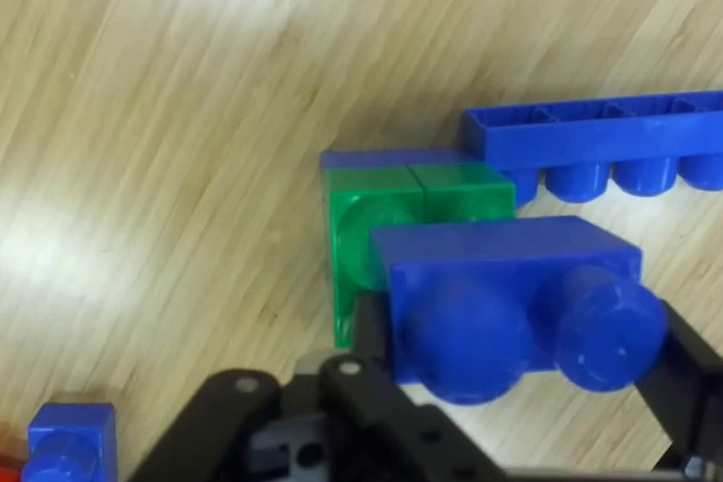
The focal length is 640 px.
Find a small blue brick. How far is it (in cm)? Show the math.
Location: (415, 156)
Endpoints: (320, 160), (471, 155)
Size in pixels = √((471 - 320)² + (160 - 155)²) = 151 px
True size ≈ 6.0 cm
Depth = focal length · true size / size in pixels = 640 · 6.0 / 151 = 25.4 cm
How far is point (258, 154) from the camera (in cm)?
27.2
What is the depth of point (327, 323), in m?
0.303
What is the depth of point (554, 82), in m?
0.281
